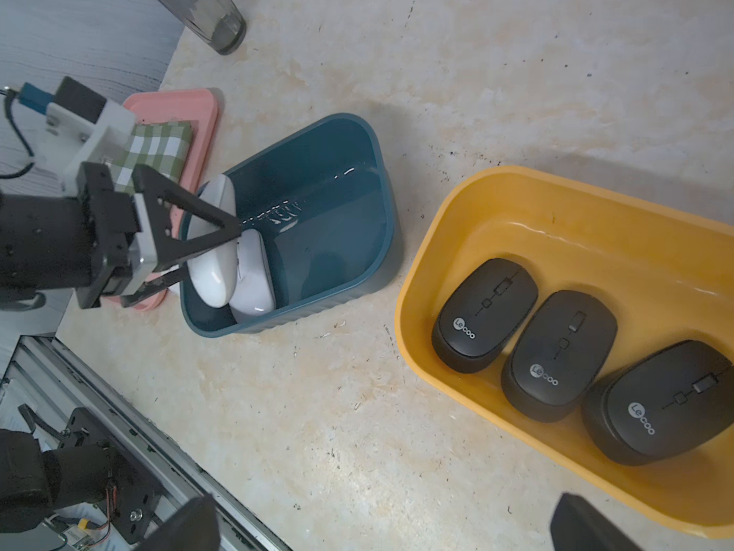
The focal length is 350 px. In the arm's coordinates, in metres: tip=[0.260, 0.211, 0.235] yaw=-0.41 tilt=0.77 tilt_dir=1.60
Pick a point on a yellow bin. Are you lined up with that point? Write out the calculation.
Yellow bin: pixel (688, 276)
Where the gripper would land, going straight down: (491, 419)
Error right in the image ≈ 0.145 m
Error up in the image ≈ 0.099 m
Image right, in the arm's axes = (cos(yaw), sin(yaw)) = (cos(-0.41), sin(-0.41)) = (0.917, -0.399)
Image up, in the arm's axes = (-sin(yaw), cos(yaw)) = (0.399, 0.917)
Move = error right × image right + error up × image up = 0.145 × (0.917, -0.399) + 0.099 × (0.399, 0.917) = (0.172, 0.033) m
Goal = tip + move = (0.260, 0.211) + (0.172, 0.033) = (0.432, 0.244) m
Distance to move = √(0.172² + 0.033²) = 0.175 m
Lined up (within 0.02 m)? 0.175 ≥ 0.02, so no
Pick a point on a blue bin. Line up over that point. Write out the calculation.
Blue bin: pixel (312, 186)
Where the gripper would land, going straight down: (491, 419)
Error right in the image ≈ -0.183 m
Error up in the image ≈ 0.228 m
Image right, in the arm's axes = (cos(yaw), sin(yaw)) = (cos(-0.41), sin(-0.41)) = (0.917, -0.399)
Image up, in the arm's axes = (-sin(yaw), cos(yaw)) = (0.399, 0.917)
Move = error right × image right + error up × image up = -0.183 × (0.917, -0.399) + 0.228 × (0.399, 0.917) = (-0.077, 0.282) m
Goal = tip + move = (0.260, 0.211) + (-0.077, 0.282) = (0.183, 0.493) m
Distance to move = √((-0.077)² + 0.282²) = 0.292 m
Lined up to begin with (within 0.02 m)? 0.292 ≥ 0.02, so no
